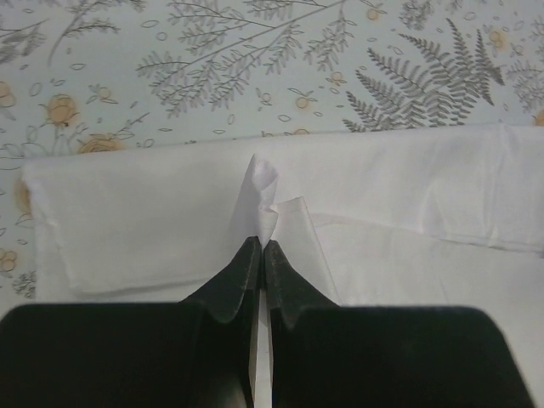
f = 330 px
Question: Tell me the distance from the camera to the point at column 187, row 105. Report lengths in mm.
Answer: 231 mm.

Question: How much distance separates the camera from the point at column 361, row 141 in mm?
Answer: 246 mm.

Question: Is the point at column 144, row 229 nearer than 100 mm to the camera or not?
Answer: No.

